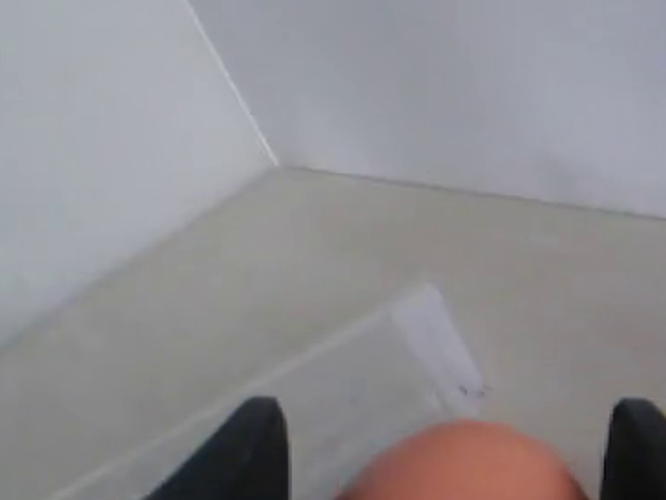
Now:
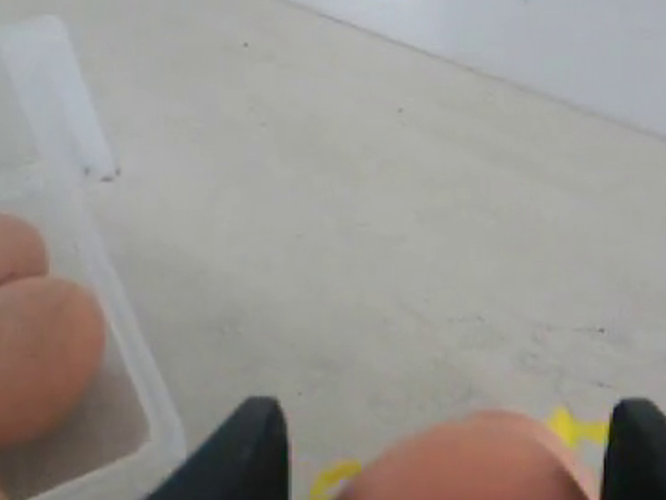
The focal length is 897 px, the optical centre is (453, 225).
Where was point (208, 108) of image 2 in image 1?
[543, 317]
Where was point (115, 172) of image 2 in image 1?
[484, 388]
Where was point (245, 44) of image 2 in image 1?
[557, 254]
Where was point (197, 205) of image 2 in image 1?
[556, 403]
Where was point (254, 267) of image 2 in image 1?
hidden
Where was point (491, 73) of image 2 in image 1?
out of view
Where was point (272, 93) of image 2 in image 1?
[591, 293]
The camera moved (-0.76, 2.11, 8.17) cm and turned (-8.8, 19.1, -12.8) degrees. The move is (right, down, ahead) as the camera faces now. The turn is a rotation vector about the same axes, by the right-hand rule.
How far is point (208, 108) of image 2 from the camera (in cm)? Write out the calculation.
In image 1: (543, 317)
Lens distortion: small
Without the rotation = (543, 317) rotated by (8.8, -19.1, 12.8) degrees = (234, 163)
Disparity in y = 163 - 108 = 55 px
Pixels from centre = 163 - 225 = -62 px
Depth = (focal length × move down - pixels from centre × move ahead) / disparity = (897 × 2.11 - (-62) × 8.17) / 55 = (1892.67 - (-506.54)) / 55 = 2399.21 / 55 = 43.6 cm
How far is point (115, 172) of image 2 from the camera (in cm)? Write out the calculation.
In image 1: (484, 388)
Lens distortion: small
Without the rotation = (484, 388) rotated by (8.8, -19.1, 12.8) degrees = (157, 221)
Disparity in y = 221 - 172 = 49 px
Pixels from centre = 221 - 225 = -4 px
Depth = (focal length × move down - pixels from centre × move ahead) / disparity = (897 × 2.11 - (-4) × 8.17) / 49 = (1892.67 - (-32.68)) / 49 = 1925.35 / 49 = 39.3 cm
